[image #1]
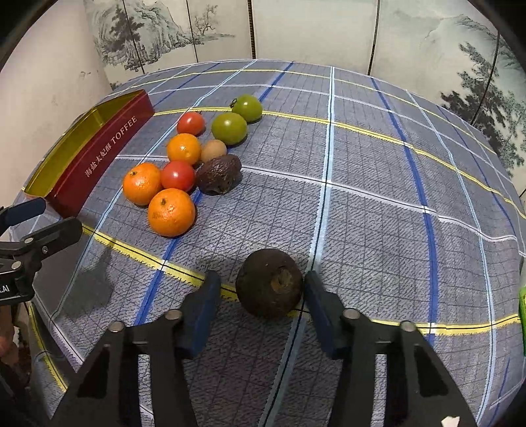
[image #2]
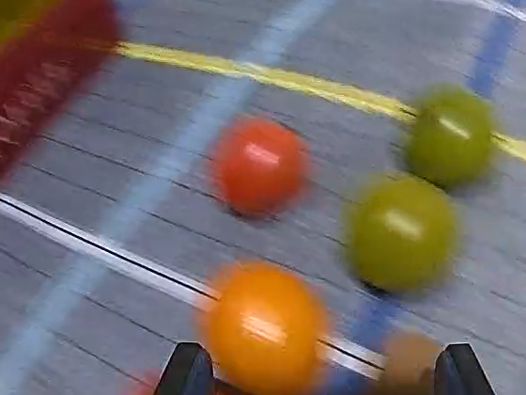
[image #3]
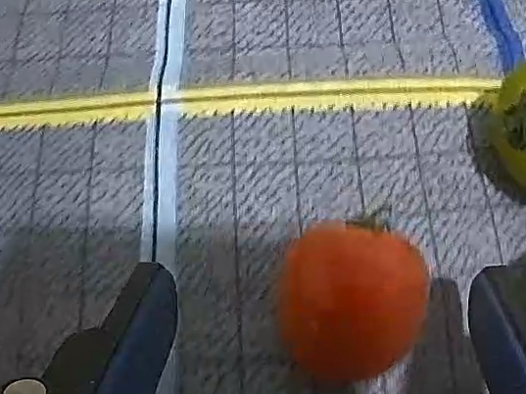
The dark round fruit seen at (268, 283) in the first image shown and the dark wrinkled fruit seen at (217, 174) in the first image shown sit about 9.0 cm from each other.
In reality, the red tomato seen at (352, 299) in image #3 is 3.1 cm wide.
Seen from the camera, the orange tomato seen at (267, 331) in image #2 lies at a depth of 14.7 cm.
